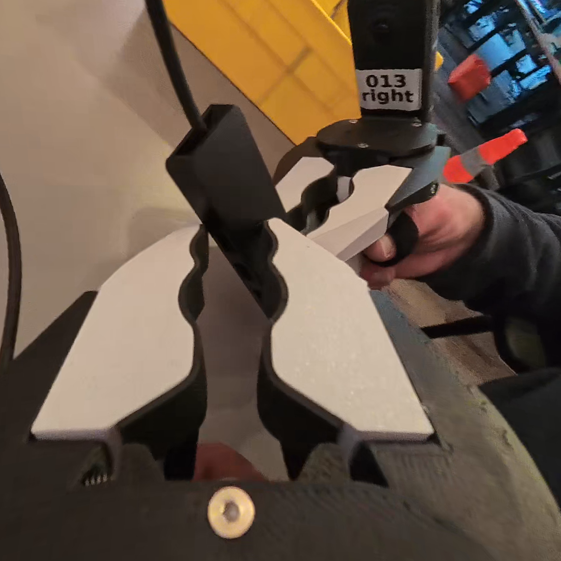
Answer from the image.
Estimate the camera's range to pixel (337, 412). about 6.9cm
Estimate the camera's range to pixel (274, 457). about 23.5cm
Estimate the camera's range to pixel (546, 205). about 235.6cm
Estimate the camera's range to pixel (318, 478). about 5.9cm
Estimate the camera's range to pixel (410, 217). about 21.4cm
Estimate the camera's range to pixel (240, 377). about 23.7cm
